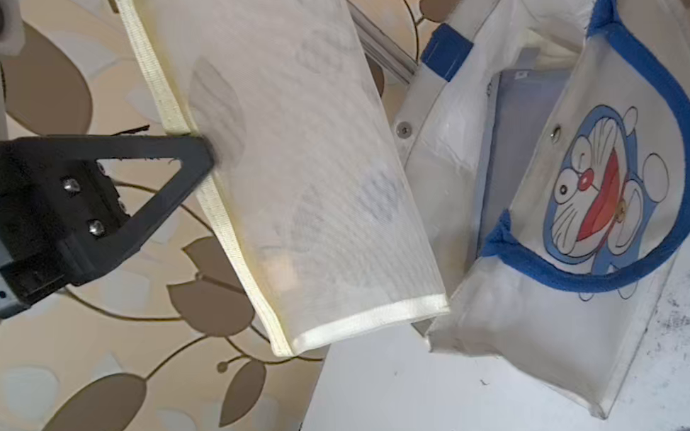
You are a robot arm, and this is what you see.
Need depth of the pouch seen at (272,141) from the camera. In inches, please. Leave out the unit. 11.1
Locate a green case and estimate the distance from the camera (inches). No green case visible
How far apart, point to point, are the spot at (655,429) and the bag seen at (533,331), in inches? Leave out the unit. 5.7
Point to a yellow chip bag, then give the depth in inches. Not in frame
